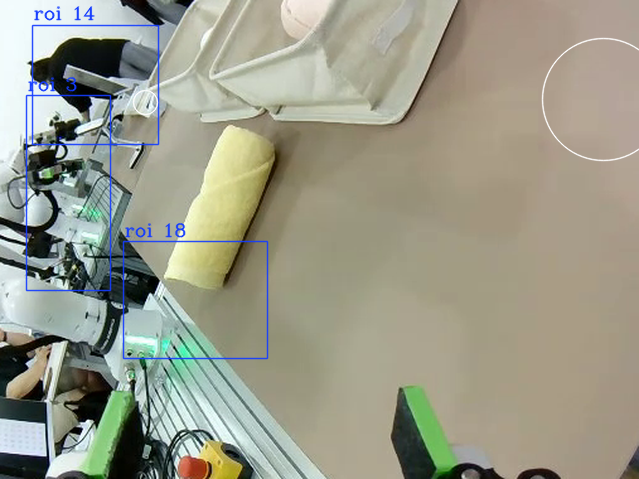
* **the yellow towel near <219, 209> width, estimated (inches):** 3.1
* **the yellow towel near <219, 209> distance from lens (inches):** 22.3
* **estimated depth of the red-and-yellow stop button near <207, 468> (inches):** 26.0
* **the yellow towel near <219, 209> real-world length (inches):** 8.3
